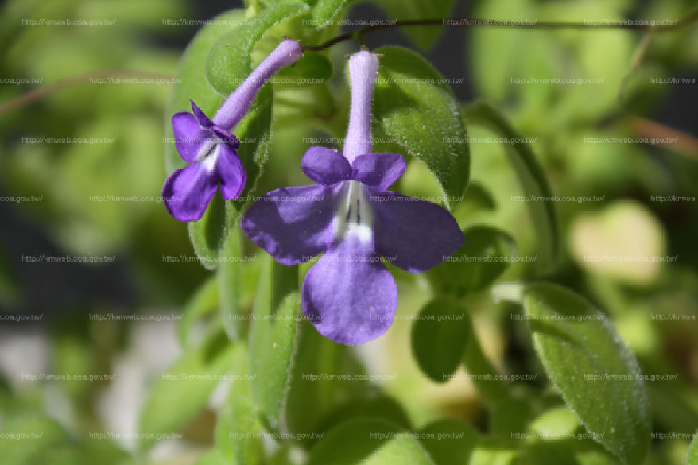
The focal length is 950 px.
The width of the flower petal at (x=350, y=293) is 0.5 in.
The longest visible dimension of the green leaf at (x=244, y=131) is 1.4 in.
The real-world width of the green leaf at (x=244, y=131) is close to 0.6 in.
